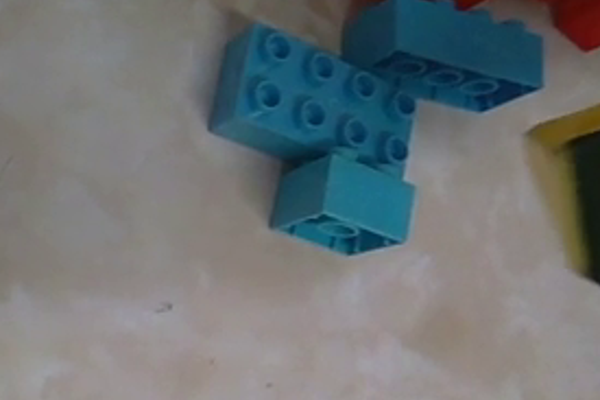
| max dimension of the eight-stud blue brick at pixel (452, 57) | 0.069 m |
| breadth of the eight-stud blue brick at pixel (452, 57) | 0.031 m |
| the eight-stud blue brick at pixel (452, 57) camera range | 0.278 m |
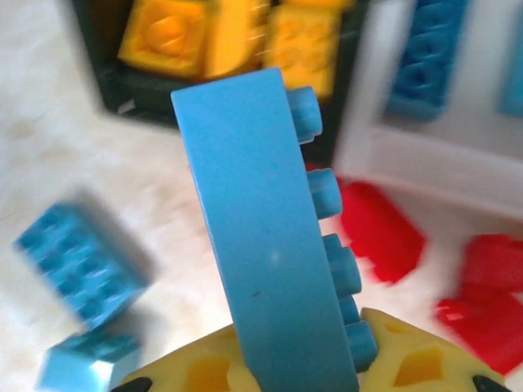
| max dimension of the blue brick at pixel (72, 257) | 0.063 m |
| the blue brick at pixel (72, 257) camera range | 0.184 m |
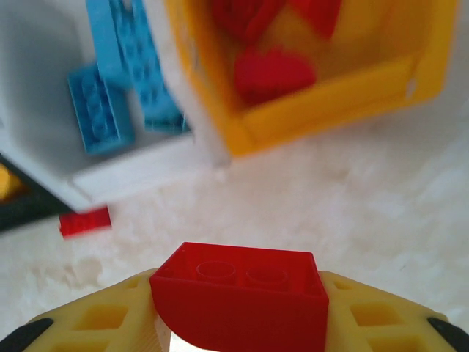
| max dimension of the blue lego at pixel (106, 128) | 0.066 m |
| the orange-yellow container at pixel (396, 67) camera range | 0.144 m |
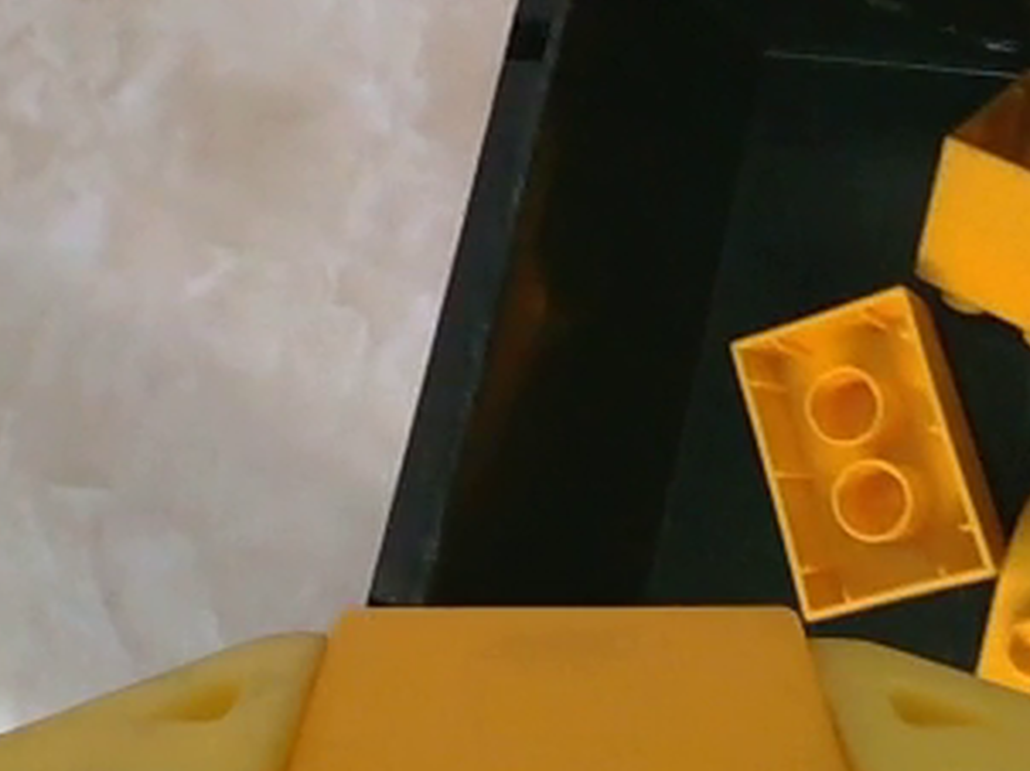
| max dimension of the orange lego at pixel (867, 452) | 0.048 m |
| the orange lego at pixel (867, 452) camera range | 0.224 m |
